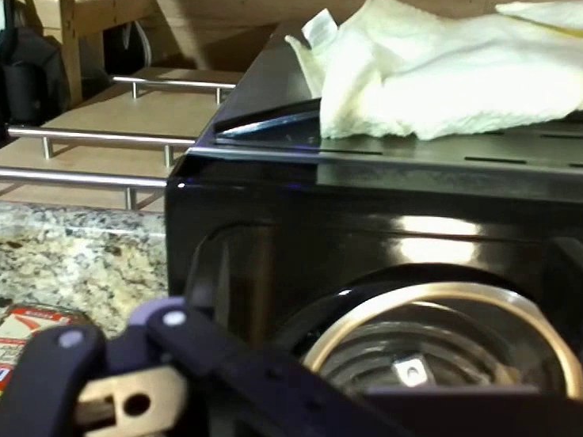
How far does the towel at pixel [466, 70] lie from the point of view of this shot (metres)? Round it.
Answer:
0.36 m
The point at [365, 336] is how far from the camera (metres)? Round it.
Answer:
0.34 m
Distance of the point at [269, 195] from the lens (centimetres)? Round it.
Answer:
31 cm
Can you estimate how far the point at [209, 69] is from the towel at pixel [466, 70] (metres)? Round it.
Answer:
0.89 m
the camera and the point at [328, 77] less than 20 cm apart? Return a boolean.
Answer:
false
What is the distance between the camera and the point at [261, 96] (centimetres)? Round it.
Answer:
44 cm
